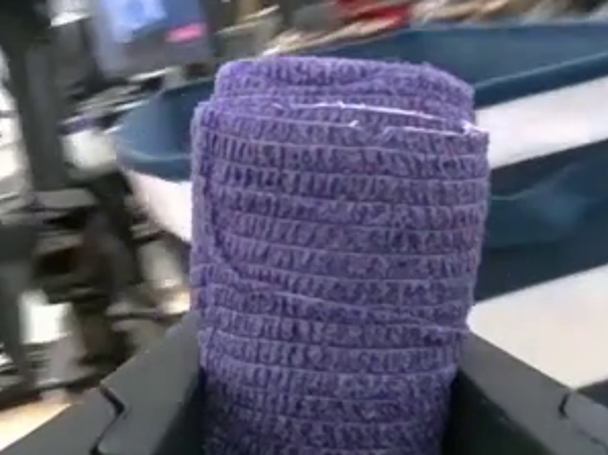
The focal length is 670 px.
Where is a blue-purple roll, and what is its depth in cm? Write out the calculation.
Pixel: (339, 298)
Edge pixels: (197, 318), (465, 322)
Span in the image = sqrt((465 - 197)**2 + (322 - 318)**2) = 268 px
Actual span ~ 3.3 cm
Distance = focal length * actual span / span in the image = 670 * 3.3 / 268 = 8.2 cm
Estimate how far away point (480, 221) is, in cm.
8.3
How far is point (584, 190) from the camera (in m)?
0.297
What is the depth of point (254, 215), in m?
0.078
